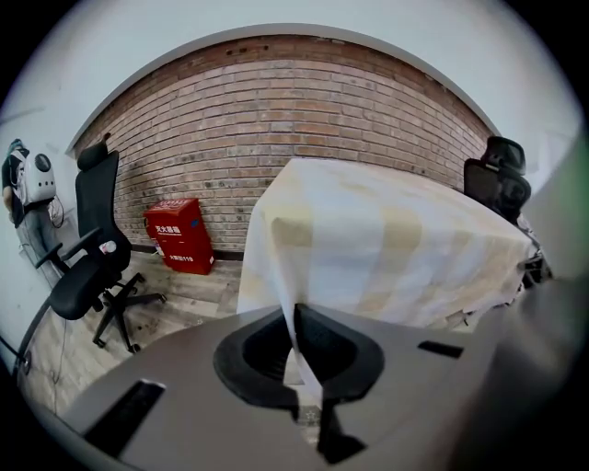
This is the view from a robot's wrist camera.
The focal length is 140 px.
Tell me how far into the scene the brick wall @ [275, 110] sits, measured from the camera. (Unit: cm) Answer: 56.3 cm
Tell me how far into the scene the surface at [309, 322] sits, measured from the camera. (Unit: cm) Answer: 8.8 cm
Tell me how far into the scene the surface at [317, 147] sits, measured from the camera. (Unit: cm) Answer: 66.8 cm
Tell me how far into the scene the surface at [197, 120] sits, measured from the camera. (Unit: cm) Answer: 55.0 cm
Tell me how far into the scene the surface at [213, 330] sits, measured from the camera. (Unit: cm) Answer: 6.3 cm
